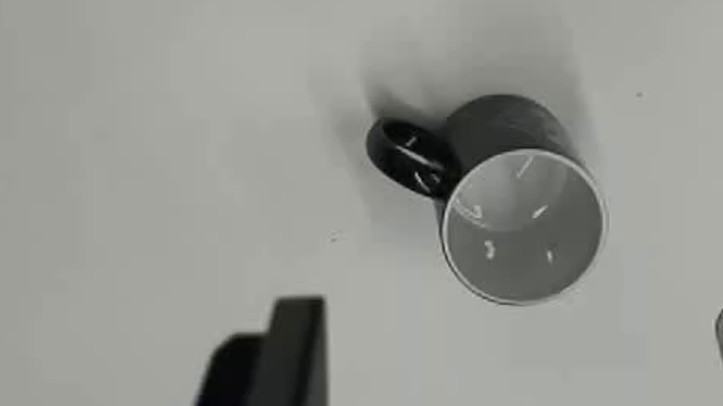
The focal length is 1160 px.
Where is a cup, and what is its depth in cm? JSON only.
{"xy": [537, 242], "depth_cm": 66.2}
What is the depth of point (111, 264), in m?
0.672
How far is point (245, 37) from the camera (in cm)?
62.8
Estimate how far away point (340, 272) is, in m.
0.678
